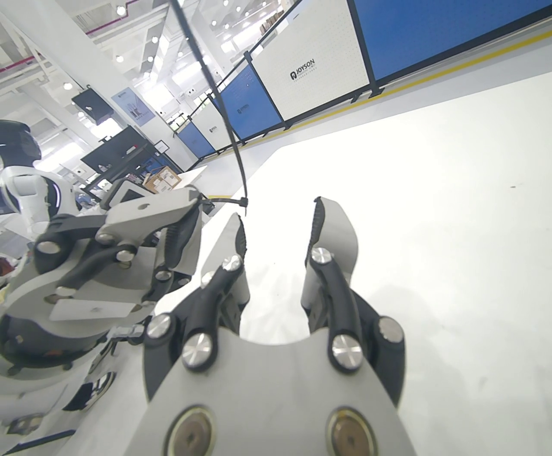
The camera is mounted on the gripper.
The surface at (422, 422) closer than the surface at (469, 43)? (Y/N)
Y.
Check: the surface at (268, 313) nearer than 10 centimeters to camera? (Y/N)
N.
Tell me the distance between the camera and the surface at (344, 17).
Around 175.1 centimeters.
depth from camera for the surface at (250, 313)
Around 26.2 centimeters.
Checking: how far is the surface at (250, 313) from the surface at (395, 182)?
Around 27.5 centimeters.
